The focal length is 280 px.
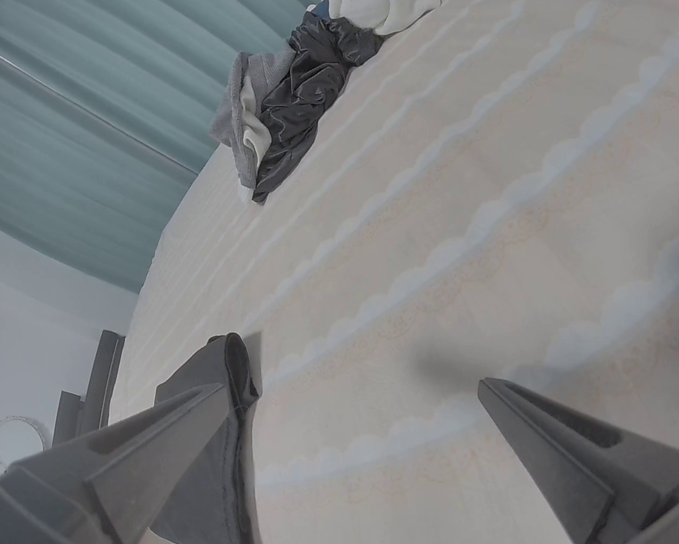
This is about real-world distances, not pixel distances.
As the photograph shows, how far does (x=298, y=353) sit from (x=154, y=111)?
5.868 feet

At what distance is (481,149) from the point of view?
151 mm

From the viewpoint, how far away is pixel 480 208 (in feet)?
0.460

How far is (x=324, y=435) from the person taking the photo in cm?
16.1

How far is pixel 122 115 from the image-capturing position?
1.223 metres

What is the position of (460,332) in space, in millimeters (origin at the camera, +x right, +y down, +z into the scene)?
(58, 30, 127)

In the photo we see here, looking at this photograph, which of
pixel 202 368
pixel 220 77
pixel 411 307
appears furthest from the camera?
pixel 220 77

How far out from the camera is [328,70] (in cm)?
33.4

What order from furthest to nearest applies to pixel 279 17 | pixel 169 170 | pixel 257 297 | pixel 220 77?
1. pixel 169 170
2. pixel 220 77
3. pixel 279 17
4. pixel 257 297

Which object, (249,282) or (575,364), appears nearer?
(575,364)

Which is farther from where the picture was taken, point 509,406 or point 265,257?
point 265,257

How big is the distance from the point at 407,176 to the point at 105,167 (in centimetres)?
212.2

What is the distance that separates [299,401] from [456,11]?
427 millimetres

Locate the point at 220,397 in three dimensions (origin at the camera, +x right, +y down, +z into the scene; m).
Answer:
(-0.043, 0.046, 0.092)

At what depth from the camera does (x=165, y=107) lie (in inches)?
50.11

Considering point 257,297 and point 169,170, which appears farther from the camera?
point 169,170

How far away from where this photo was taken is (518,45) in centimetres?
14.9

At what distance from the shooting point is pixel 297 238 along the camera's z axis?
0.897 feet

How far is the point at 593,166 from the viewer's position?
97 millimetres

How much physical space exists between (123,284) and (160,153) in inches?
61.15

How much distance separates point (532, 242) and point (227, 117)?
1.552 feet

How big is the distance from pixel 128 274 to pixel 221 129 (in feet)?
8.350

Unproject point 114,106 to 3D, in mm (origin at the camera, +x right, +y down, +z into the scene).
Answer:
(-1328, -931, 1166)
